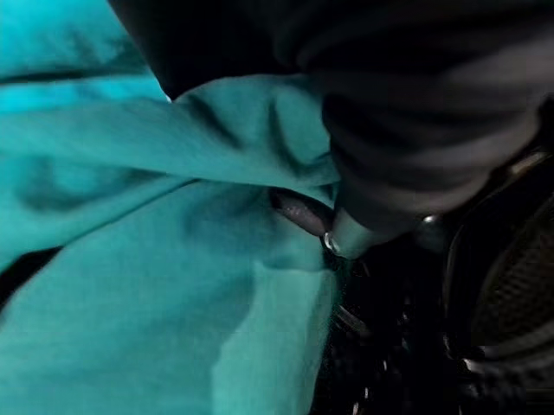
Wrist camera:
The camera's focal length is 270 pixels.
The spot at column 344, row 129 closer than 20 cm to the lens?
Yes.
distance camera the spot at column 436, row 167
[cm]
Roughly 6 cm.
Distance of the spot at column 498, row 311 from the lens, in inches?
Roughly 3 in.
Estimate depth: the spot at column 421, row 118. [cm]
Roughly 5 cm.
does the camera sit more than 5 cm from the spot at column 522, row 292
Yes.
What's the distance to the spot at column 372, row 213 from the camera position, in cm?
Roughly 8 cm.
